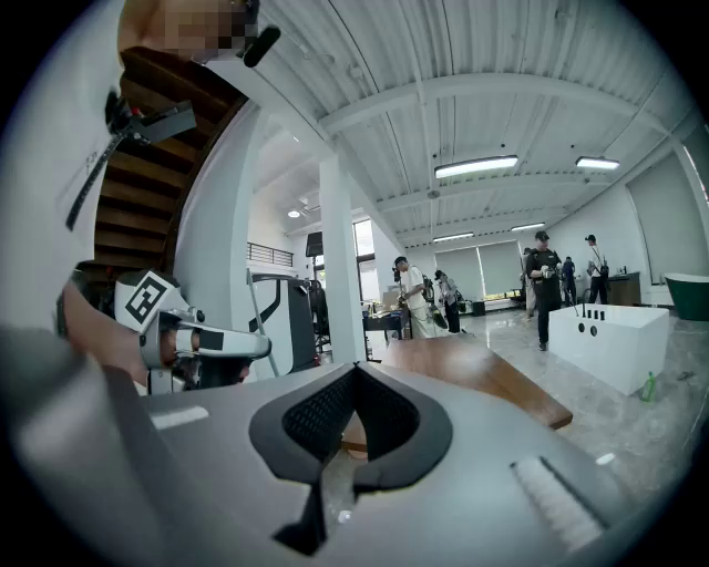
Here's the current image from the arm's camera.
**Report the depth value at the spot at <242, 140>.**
0.903 m

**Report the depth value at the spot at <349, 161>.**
1.858 m

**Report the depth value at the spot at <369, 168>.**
2.160 m

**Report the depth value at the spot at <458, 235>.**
4.146 m

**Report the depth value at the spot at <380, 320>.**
1.828 m

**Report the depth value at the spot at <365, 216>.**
6.234 m

